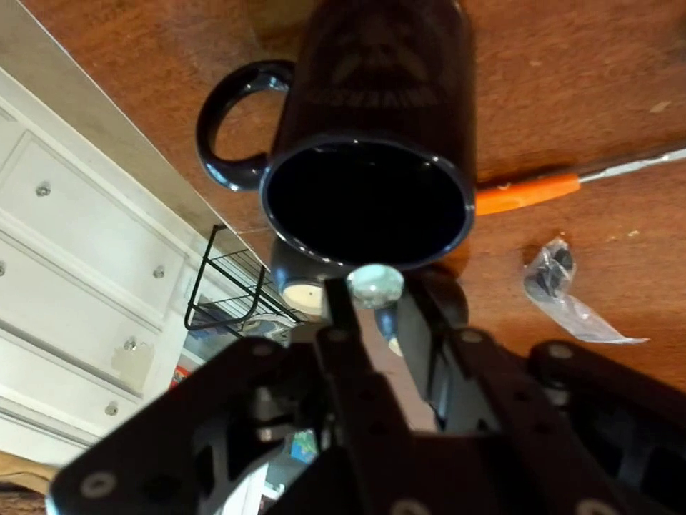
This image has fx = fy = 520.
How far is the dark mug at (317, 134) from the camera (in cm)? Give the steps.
Real size ≈ 11.5 cm
Opposite edges: (196, 134), (474, 134)
Size in pixels = 474 − 196 = 278 px
Distance from the camera = focal length × real size / size in pixels = 520 × 11.5 / 278 = 21.5 cm
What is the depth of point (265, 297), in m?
1.500
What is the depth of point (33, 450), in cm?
129.8
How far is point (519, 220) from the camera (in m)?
0.329
